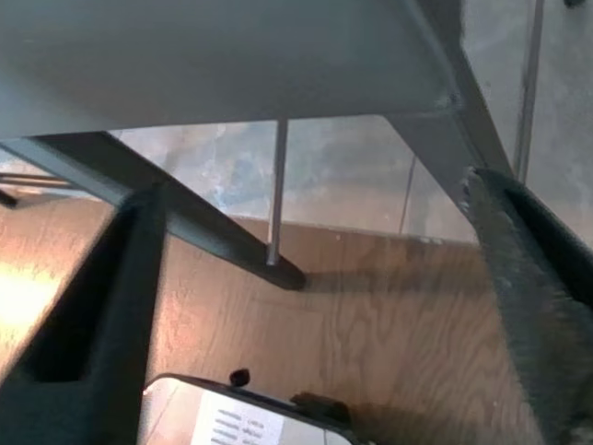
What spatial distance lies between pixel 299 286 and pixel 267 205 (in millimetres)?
144

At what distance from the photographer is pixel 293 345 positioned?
0.872 metres

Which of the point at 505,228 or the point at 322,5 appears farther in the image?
the point at 322,5

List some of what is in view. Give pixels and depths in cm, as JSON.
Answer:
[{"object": "grey stool", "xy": [95, 0], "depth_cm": 22.6}]

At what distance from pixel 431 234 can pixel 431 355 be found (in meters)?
0.161

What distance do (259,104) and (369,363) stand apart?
580 millimetres

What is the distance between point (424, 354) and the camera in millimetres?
780

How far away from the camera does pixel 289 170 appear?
96.2cm

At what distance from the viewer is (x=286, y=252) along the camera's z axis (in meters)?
0.922

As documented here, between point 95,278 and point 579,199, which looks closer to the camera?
point 95,278

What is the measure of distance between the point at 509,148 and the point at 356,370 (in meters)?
0.364

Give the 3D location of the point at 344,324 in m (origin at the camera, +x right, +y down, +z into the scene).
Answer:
(0.067, 0.144, 0.844)

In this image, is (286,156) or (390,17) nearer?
(390,17)

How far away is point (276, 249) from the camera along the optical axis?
80.5 cm

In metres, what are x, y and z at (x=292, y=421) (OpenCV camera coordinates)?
(-0.005, 0.202, 0.606)

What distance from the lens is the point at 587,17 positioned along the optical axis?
2.662 feet

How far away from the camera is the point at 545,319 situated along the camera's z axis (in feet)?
0.277

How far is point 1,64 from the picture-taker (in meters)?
0.296
